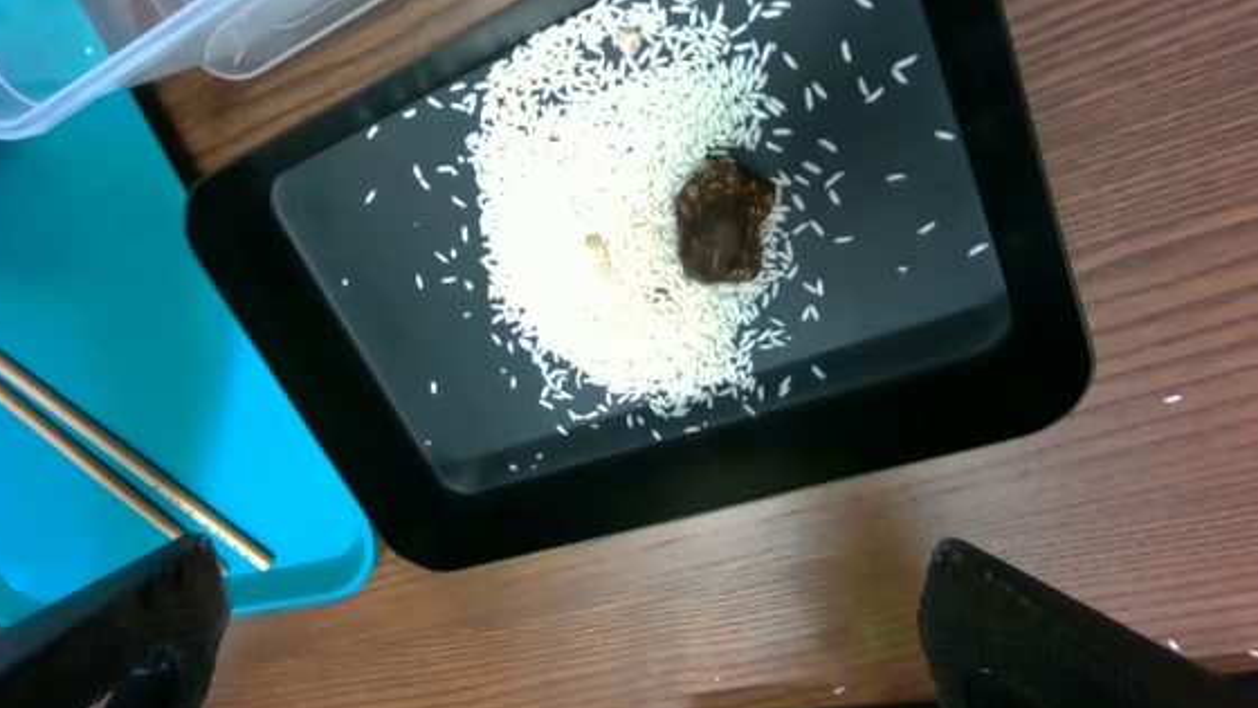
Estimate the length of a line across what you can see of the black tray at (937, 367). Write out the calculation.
True size: about 27.7 cm
Edges: (249, 330), (1029, 127)
Size in the image = sqrt((1029 - 249)^2 + (330 - 127)^2) = 806 px
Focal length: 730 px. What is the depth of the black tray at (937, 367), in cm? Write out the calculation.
Distance = focal length * true size / size in the image = 730 * 27.7 / 806 = 25.1 cm
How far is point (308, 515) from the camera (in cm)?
37.2
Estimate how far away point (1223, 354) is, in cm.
24.8
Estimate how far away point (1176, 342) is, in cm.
24.9
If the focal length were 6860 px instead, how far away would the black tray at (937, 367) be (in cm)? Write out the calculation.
Distance = focal length * true size / size in the image = 6860 * 27.7 / 806 = 235.8 cm
